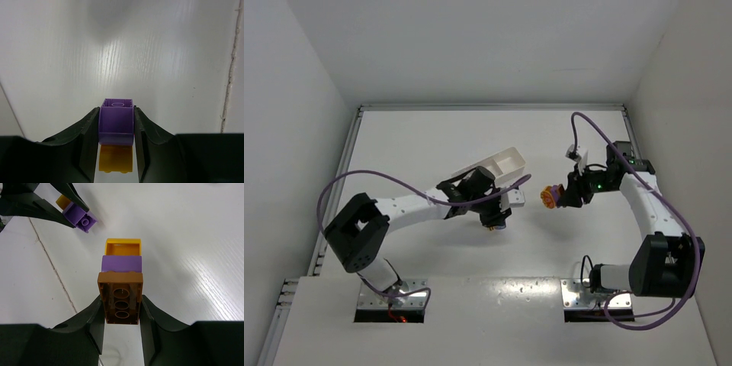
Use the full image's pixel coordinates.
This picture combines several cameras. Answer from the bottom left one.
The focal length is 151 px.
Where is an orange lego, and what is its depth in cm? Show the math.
Position in the image: (123, 247)
Endpoints: (105, 247), (140, 247)
Size in pixels = 140 - 105 = 35 px
True size: about 3.2 cm
Depth = focal length * true size / size in pixels = 151 * 3.2 / 35 = 13.8 cm
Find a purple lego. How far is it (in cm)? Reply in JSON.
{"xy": [122, 263], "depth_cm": 11.8}
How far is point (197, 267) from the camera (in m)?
0.26
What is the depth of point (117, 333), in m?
0.32
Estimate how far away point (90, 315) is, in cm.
9.1
